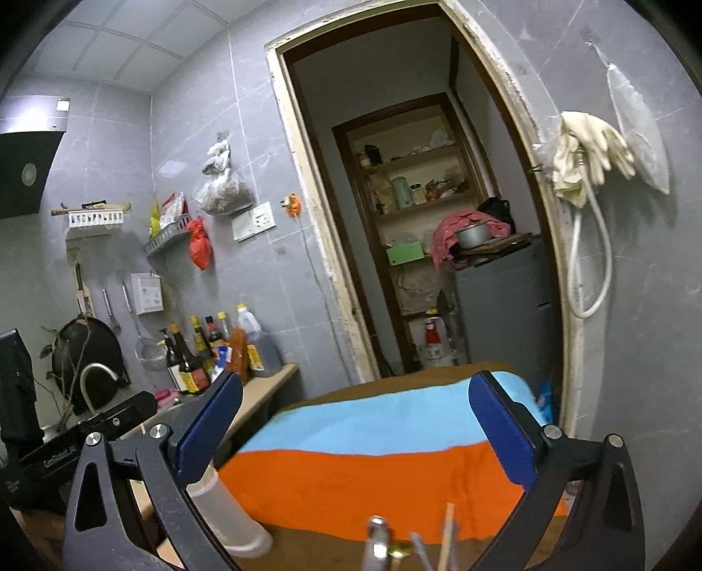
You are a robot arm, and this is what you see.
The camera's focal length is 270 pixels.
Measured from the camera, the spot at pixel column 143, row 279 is 0.822 meters away.
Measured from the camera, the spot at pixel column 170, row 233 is 0.825 meters away.
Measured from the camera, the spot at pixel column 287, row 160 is 0.773 meters away.
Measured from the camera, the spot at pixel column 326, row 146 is 1.921 meters away.
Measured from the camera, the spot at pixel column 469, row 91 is 1.196 meters away.
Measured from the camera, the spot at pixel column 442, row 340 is 1.703 meters away.
